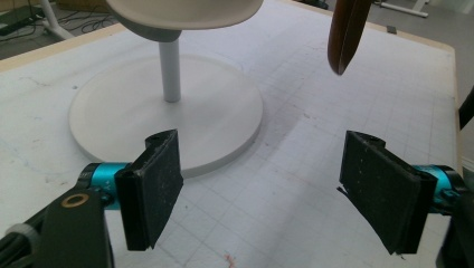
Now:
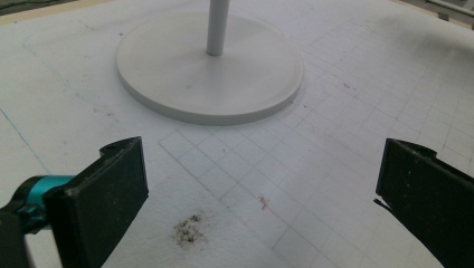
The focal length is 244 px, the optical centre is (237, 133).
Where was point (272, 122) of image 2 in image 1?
[234, 167]
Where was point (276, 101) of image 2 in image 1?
[237, 144]
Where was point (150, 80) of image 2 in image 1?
[105, 139]
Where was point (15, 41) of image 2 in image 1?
out of view
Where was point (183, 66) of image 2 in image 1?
[141, 118]
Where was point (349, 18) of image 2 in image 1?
[305, 42]
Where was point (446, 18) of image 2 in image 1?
[394, 31]
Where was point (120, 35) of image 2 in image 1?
[74, 88]
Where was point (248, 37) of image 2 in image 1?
[206, 76]
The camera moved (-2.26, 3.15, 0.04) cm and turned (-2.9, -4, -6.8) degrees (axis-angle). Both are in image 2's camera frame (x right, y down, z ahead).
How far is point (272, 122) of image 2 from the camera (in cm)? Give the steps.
In image 1: (234, 167)
Lens distortion: small
Without the rotation = (234, 167) rotated by (2.9, 4, 6.8) degrees = (248, 155)
Disparity in y = 155 - 122 = 33 px
Pixels from centre = 155 - 133 = 22 px
Depth = (focal length * move down - pixels from centre * move ahead) / disparity = (244 * 3.15 - 22 * 0.04) / 33 = (768.6 - 0.88) / 33 = 767.72 / 33 = 23.3 cm
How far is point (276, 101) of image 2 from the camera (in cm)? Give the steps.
In image 1: (237, 144)
Lens distortion: small
Without the rotation = (237, 144) rotated by (2.9, 4, 6.8) degrees = (253, 133)
Disparity in y = 133 - 101 = 32 px
Pixels from centre = 133 - 133 = 0 px
Depth = (focal length * move down - pixels from centre * move ahead) / disparity = (244 * 3.15 - 0 * 0.04) / 32 = (768.6 - 0) / 32 = 768.6 / 32 = 24.0 cm
